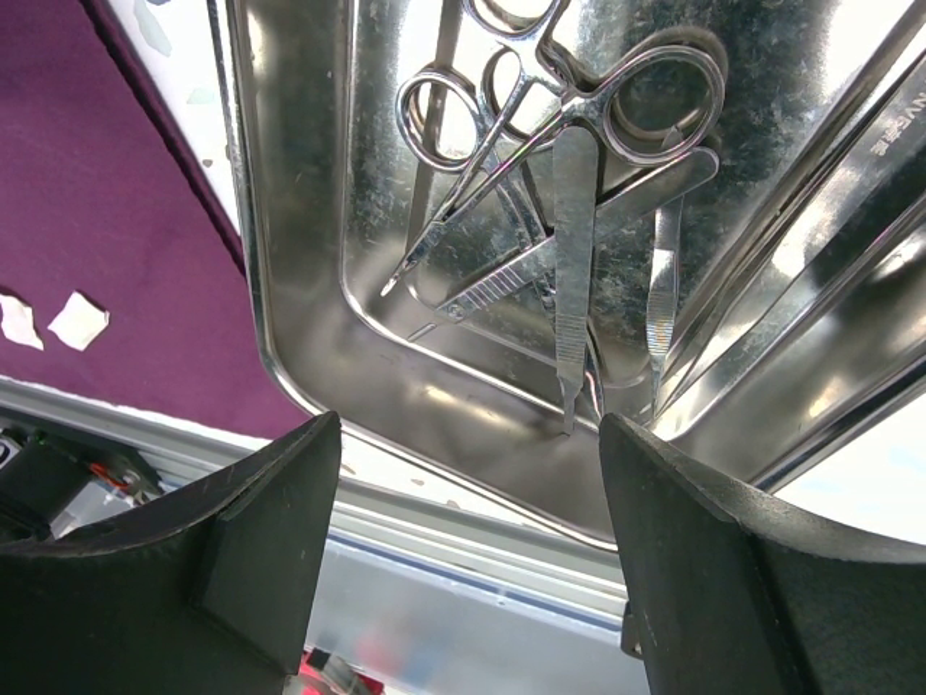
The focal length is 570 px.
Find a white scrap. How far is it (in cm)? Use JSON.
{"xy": [81, 322], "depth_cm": 33.3}
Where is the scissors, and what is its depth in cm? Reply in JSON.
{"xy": [593, 107], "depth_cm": 13.3}
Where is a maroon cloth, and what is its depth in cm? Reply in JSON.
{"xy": [104, 217], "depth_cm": 24.8}
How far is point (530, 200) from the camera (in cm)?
16.1
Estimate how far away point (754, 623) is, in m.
0.067
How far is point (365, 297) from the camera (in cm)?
22.3
